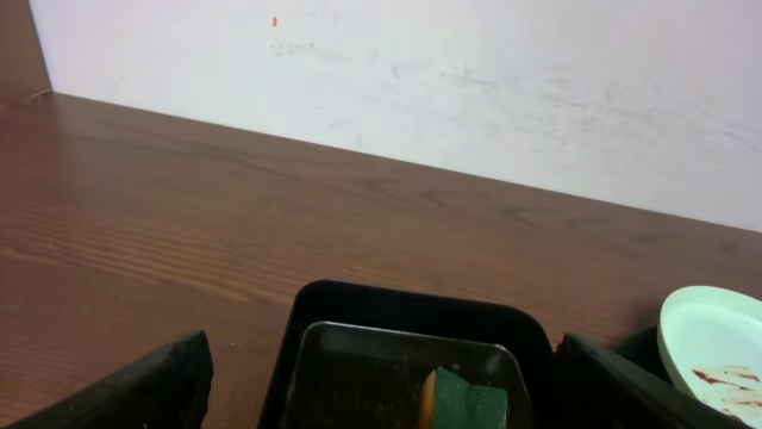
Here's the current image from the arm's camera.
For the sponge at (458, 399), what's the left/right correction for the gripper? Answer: Right by 0.046 m
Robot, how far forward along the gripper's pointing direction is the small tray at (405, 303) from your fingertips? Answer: 0.172 m
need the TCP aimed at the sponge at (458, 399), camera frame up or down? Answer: Down
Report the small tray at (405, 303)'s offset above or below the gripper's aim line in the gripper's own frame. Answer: Down by 0.124 m
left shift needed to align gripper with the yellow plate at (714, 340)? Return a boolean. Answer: False
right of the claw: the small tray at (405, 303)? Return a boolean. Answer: True
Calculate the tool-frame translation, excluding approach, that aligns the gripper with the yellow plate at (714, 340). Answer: Right by 0.296 m, then down by 0.179 m
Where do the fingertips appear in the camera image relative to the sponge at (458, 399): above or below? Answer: Above
